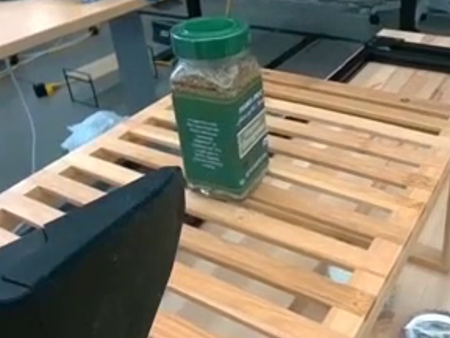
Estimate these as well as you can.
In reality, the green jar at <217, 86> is 5 centimeters wide.
